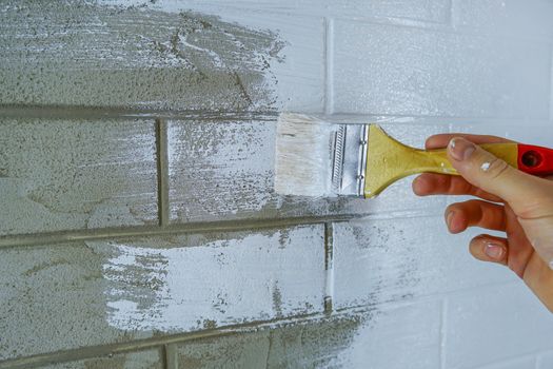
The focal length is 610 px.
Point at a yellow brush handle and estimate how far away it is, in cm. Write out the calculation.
Location: (412, 160)
Edges: (367, 163), (517, 152)
Span in the image = √((517 − 367)² + (163 − 152)²) = 150 px
True span ≈ 9.5 cm
Depth = focal length × true span ÷ span in the image = 610 × 9.5 ÷ 150 = 38.6 cm
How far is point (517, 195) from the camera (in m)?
0.352
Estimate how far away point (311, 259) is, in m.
0.441
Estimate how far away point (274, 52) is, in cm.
42.2
